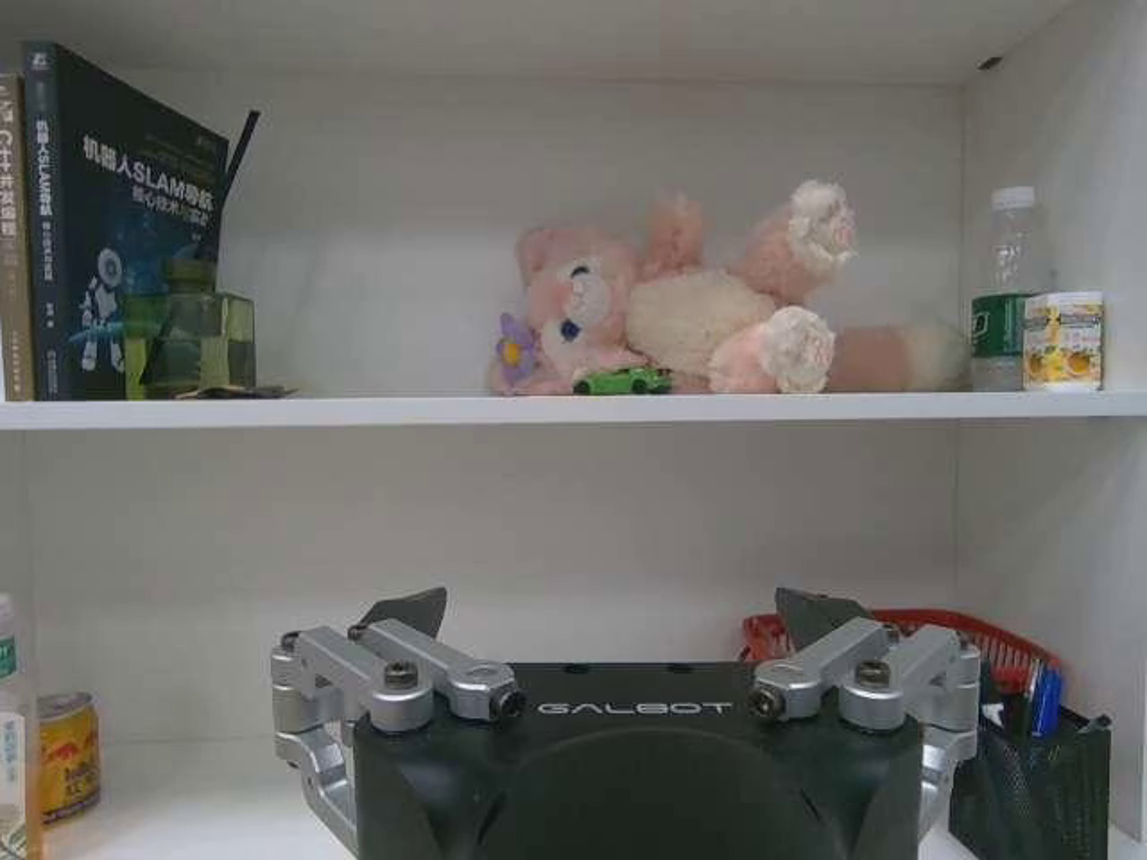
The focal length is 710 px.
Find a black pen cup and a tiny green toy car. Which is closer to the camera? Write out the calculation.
Black pen cup: pixel (1031, 771), depth ≈ 48.8 cm
Tiny green toy car: pixel (628, 380), depth ≈ 55.5 cm
Comparison: 48.8 < 55.5
Closer to the camera: black pen cup
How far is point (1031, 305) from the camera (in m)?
0.577
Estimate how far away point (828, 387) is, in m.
0.682
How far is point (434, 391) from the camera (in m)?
0.714
